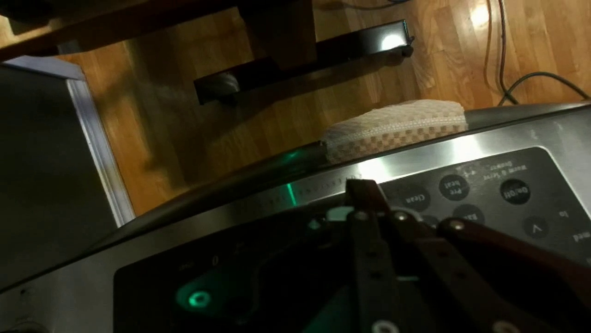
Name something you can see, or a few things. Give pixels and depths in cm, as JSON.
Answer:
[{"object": "towel", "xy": [397, 126], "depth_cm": 36.9}, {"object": "buttons", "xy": [454, 187], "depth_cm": 22.1}]

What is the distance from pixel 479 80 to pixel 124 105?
1.124 m

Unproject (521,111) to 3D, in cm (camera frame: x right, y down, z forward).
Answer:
(22.0, -5.5, 33.5)

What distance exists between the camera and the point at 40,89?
0.931 meters

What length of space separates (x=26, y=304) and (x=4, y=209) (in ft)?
2.126

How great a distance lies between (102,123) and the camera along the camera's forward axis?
3.687 feet

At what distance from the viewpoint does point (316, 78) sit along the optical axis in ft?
3.480

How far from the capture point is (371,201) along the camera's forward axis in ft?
0.456

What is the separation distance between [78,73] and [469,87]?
4.025 ft

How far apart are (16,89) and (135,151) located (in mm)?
350

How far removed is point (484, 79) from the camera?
3.375ft

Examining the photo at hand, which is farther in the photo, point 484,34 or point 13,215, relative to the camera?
point 484,34

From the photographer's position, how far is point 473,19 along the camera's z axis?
3.312 feet

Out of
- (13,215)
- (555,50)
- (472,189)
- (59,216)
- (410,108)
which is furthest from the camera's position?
(555,50)

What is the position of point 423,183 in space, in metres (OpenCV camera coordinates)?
(0.084, 0.010, 0.227)

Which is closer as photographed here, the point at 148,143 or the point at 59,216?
the point at 59,216

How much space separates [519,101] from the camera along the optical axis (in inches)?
40.68

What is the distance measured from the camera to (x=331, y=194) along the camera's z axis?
0.777ft
